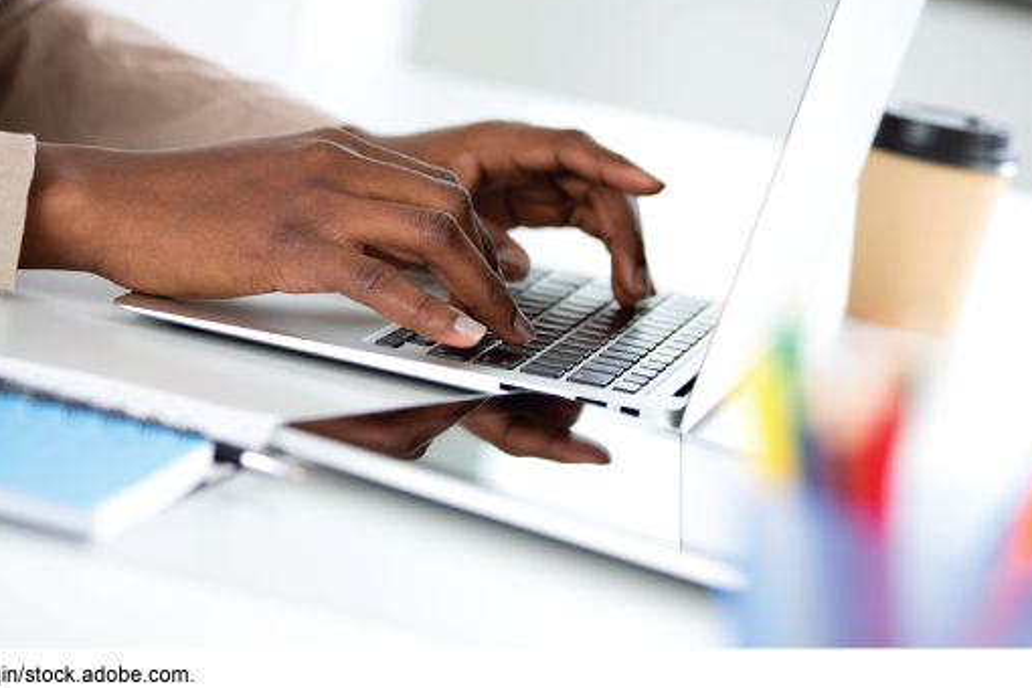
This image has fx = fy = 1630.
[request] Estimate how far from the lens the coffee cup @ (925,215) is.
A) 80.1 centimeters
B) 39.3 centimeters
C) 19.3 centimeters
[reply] A)
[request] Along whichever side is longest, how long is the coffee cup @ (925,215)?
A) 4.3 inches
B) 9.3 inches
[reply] A)
